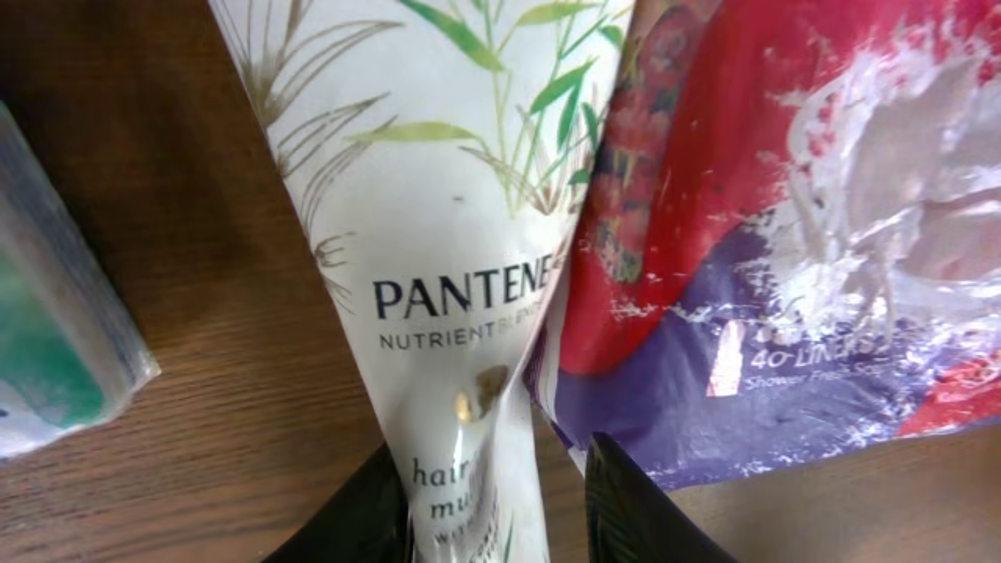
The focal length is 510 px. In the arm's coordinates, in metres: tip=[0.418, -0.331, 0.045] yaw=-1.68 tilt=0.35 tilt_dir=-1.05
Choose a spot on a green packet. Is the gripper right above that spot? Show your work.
Green packet: pixel (78, 362)
Going straight down, the gripper lands at: (447, 358)
Gap right in the image ≈ -0.074 m
Gap up in the image ≈ 0.017 m
Image right, in the arm's axes = (cos(yaw), sin(yaw)) = (cos(-1.68), sin(-1.68)) = (-0.109, -0.994)
Image up, in the arm's axes = (-sin(yaw), cos(yaw)) = (0.994, -0.109)
Move = gap right · image right + gap up · image up = -0.074 · (-0.109, -0.994) + 0.017 · (0.994, -0.109) = (0.025, 0.072) m
New position = tip + move = (0.418, -0.331) + (0.025, 0.072) = (0.443, -0.259) m
Length of the move = √(0.025² + 0.072²) = 0.076 m
Lined up (within 0.02 m)? 0.076 ≥ 0.02, so no
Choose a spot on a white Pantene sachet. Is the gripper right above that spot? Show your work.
White Pantene sachet: pixel (429, 100)
Going straight down, the gripper lands at: (447, 358)
Gap right in the image ≈ -0.013 m
Gap up in the image ≈ 0.063 m
Image right, in the arm's axes = (cos(yaw), sin(yaw)) = (cos(-1.68), sin(-1.68)) = (-0.109, -0.994)
Image up, in the arm's axes = (-sin(yaw), cos(yaw)) = (0.994, -0.109)
Move = gap right · image right + gap up · image up = -0.013 · (-0.109, -0.994) + 0.063 · (0.994, -0.109) = (0.064, 0.006) m
New position = tip + move = (0.418, -0.331) + (0.064, 0.006) = (0.482, -0.325) m
Length of the move = √(0.064² + 0.006²) = 0.064 m
Lined up (within 0.02 m)? 0.064 ≥ 0.02, so no
